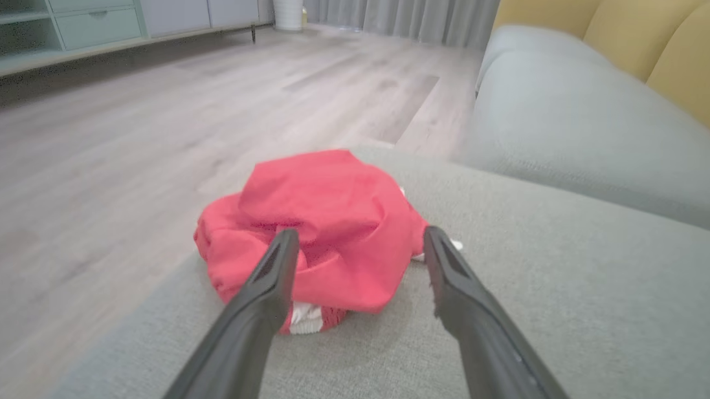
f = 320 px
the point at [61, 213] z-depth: 31.1 inches
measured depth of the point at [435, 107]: 66.4 inches
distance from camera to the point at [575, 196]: 14.5 inches
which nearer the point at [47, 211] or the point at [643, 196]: the point at [643, 196]
